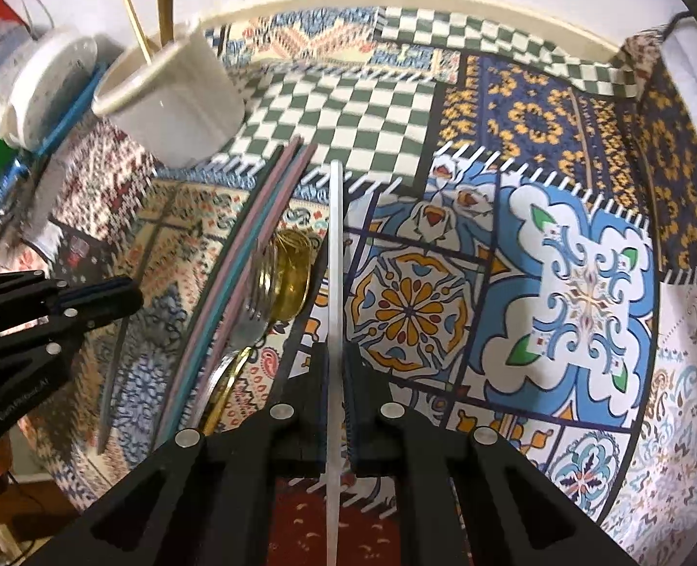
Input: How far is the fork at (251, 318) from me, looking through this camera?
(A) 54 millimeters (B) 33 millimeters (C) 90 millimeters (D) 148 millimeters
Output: D
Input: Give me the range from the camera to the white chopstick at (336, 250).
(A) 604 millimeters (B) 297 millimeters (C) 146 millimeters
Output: C
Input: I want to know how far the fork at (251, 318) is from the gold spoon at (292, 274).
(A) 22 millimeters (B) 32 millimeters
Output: B
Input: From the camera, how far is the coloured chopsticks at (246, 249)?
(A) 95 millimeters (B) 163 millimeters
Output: B
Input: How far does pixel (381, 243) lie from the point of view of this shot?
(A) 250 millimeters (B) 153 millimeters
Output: B
